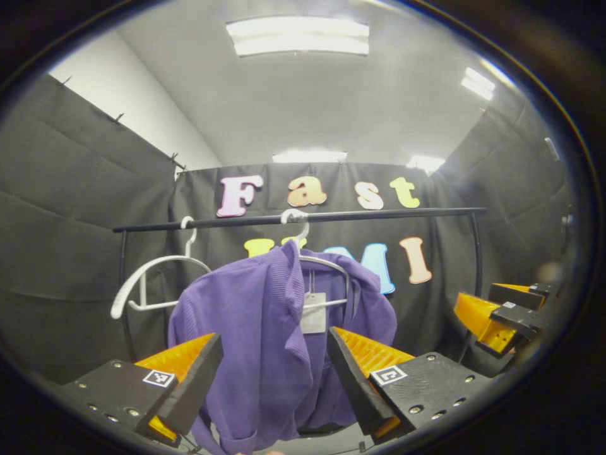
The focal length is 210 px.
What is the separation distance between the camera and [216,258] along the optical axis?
98.4 centimetres

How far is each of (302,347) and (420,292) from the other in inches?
39.05

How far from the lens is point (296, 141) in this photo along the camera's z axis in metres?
2.670

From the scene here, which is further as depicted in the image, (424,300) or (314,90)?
(314,90)

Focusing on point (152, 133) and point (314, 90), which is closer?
point (152, 133)

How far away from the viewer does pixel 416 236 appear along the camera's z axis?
110.4cm

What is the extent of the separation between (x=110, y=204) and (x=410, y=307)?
1646 millimetres

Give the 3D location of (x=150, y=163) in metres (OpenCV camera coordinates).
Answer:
(-0.950, -0.481, 0.957)

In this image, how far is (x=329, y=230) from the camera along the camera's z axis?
111.7 cm

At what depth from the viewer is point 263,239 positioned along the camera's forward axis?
1.074 m

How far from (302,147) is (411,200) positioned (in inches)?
82.13

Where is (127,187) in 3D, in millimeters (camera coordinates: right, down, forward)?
(-931, -257, 762)

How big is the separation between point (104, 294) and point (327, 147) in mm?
3168

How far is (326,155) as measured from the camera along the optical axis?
306.3 cm

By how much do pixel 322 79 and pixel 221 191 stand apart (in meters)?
1.697

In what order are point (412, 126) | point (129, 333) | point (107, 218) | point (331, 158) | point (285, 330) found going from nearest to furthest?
point (285, 330) → point (129, 333) → point (107, 218) → point (412, 126) → point (331, 158)

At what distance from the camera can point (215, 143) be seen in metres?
2.452

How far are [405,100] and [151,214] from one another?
2871 mm

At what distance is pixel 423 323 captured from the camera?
0.849 metres

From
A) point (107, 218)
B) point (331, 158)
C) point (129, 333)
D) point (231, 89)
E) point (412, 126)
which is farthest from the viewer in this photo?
point (331, 158)

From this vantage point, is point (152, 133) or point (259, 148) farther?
point (259, 148)

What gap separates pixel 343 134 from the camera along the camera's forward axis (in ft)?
8.352

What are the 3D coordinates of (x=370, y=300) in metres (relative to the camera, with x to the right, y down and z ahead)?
(0.135, 0.157, 0.354)
